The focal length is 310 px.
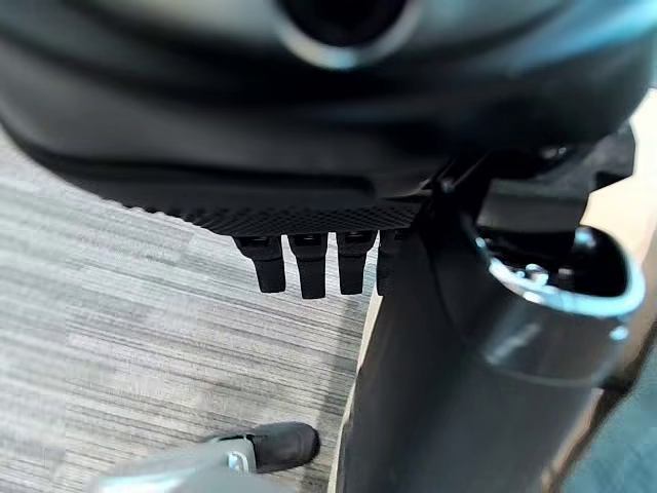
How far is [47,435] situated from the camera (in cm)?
50.1

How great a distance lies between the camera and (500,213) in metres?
0.061

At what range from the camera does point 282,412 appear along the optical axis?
567mm

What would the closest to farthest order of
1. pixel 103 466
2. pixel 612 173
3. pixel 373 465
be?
pixel 612 173 < pixel 373 465 < pixel 103 466

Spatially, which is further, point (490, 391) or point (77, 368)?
point (77, 368)

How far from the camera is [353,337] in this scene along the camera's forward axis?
633mm

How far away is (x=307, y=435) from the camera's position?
497mm

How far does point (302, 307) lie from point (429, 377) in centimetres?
57.6

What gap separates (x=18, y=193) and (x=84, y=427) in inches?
18.85

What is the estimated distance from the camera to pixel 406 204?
7.5 cm

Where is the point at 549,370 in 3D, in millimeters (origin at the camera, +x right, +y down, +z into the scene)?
(39, 21, 59)

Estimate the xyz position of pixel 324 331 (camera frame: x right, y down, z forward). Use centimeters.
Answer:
(-3.7, 14.6, 62.6)

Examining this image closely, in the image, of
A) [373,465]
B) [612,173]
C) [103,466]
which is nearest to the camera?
[612,173]

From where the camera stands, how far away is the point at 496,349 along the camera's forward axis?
0.060 metres

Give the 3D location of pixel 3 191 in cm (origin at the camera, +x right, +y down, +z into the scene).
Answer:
(-68.0, -13.4, 61.2)

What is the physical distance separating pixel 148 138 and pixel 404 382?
0.074 m

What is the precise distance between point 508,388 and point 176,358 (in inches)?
24.51

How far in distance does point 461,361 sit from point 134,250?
703 mm

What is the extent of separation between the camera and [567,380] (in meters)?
0.060

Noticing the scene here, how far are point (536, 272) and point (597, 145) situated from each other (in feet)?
0.094

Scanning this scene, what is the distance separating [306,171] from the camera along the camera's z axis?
0.196 ft

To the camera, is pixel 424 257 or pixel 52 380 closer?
pixel 424 257
